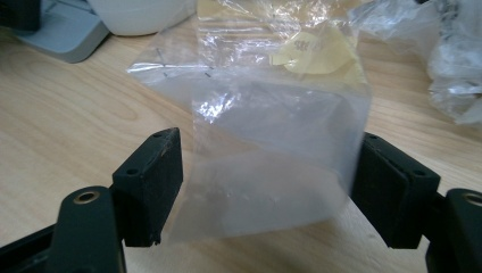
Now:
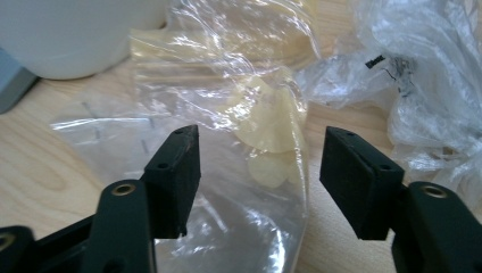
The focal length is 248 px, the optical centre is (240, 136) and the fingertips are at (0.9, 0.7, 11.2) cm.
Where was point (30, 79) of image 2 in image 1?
[104, 33]
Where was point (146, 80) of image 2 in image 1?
[207, 33]
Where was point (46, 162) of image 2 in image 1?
[120, 98]
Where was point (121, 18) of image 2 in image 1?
out of view
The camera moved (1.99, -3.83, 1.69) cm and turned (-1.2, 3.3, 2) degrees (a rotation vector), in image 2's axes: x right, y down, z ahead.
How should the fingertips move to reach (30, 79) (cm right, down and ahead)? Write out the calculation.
Same point in image 1: (104, 33)
Lens distortion: small
With the camera's turn undone = (104, 33) rotated by (1.2, -3.3, -2) degrees = (80, 28)
Disparity in y = 28 - 79 = -51 px
Pixels from centre = 28 - 136 = -108 px
Depth = (focal length × move down - pixels from centre × move ahead) / disparity = (248 × (-3.83) - (-108) × 1.69) / (-51) = (-949.84 - (-182.52)) / (-51) = -767.32 / (-51) = 15.0 cm
Right of the camera ≈ -12.9 cm
Down from the camera ≈ -3.5 cm
Offset = (right, down, depth) - fingertips = (-12.9, -3.5, 15.0) - (0.9, 0.7, 11.2) = (-13.8, -4.2, 3.8) cm
If I closed now, would that point be between the fingertips? no
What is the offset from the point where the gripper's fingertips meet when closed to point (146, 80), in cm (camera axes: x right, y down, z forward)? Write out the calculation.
Same point in image 1: (207, 33)
Lens distortion: small
With the camera's turn undone = (207, 33) rotated by (1.2, -3.3, -2) degrees = (188, 27)
Disparity in y = 27 - 80 = -53 px
Pixels from centre = 27 - 136 = -109 px
Depth = (focal length × move down - pixels from centre × move ahead) / disparity = (248 × (-3.83) - (-109) × 1.69) / (-53) = (-949.84 - (-184.21)) / (-53) = -765.63 / (-53) = 14.4 cm
Right of the camera = (x - centre x) × depth / focal length = (146 - 240) × 14.4 / 248 = -5.5 cm
Down from the camera = (y - centre y) × depth / focal length = (80 - 136) × 14.4 / 248 = -3.3 cm
Offset = (right, down, depth) - fingertips = (-5.5, -3.3, 14.4) - (0.9, 0.7, 11.2) = (-6.4, -4.0, 3.2) cm
If I closed now, would that point be between the fingertips? no
